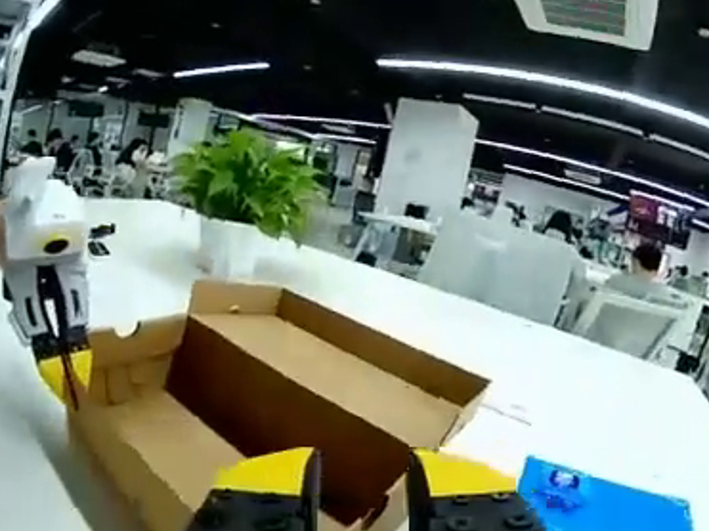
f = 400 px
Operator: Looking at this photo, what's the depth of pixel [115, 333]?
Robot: about 33.5 centimetres
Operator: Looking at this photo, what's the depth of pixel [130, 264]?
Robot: about 88.3 centimetres
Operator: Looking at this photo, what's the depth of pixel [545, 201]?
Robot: about 474.2 centimetres
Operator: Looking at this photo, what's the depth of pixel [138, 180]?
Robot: about 443.6 centimetres
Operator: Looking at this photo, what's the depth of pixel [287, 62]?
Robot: about 401.0 centimetres
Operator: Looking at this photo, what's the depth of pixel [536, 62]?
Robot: about 271.3 centimetres
